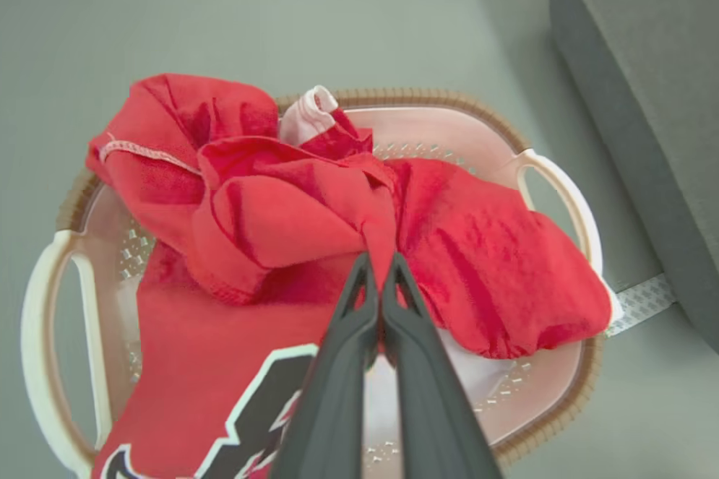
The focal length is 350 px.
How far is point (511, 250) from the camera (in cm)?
20.3
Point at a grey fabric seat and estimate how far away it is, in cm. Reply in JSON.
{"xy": [704, 118], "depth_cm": 29.8}
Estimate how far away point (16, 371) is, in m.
0.269
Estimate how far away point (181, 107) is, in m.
0.186
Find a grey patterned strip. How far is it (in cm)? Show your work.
Pixel: (642, 297)
Endpoints: (627, 288), (643, 321)
Size in the image = sqrt((643 - 627)^2 + (321 - 288)^2) = 37 px
True size ≈ 4.4 cm
Depth = focal length * true size / size in the image = 350 * 4.4 / 37 = 41.6 cm
